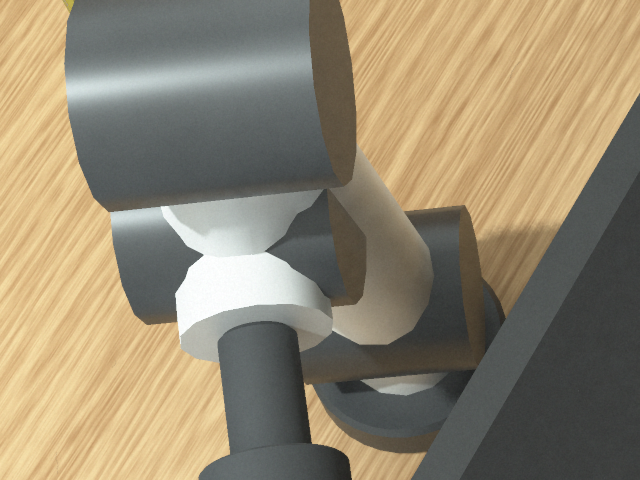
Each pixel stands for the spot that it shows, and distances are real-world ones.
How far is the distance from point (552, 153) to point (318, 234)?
1.681ft

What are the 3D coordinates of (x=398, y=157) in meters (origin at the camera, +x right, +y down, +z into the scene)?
(0.058, -0.061, 1.710)

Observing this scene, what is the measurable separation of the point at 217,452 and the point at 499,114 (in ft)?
1.07

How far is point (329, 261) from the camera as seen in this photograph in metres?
1.21

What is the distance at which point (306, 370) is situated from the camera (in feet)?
4.98

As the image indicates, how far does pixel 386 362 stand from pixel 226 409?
0.31m

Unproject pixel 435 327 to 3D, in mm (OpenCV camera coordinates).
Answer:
(74, 56, 1485)

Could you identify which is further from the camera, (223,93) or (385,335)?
(385,335)

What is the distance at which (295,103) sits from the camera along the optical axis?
1061mm

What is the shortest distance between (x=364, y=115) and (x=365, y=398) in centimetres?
25.1

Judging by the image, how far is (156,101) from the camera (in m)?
1.07

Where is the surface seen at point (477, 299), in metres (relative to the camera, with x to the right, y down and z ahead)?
(0.105, 0.040, 1.546)

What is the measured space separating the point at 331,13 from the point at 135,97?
111 millimetres

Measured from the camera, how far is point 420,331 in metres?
1.49

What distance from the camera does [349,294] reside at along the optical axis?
1233 millimetres

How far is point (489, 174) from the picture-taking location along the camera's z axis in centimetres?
168.7

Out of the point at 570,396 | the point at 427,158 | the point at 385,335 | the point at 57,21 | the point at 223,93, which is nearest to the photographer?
the point at 223,93

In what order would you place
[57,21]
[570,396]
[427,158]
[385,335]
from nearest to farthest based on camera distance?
1. [570,396]
2. [385,335]
3. [427,158]
4. [57,21]

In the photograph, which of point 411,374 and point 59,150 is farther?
point 59,150

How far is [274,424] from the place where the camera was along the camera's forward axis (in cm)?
119.3

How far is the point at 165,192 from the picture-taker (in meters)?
1.10

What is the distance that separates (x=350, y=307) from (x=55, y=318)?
0.38 m
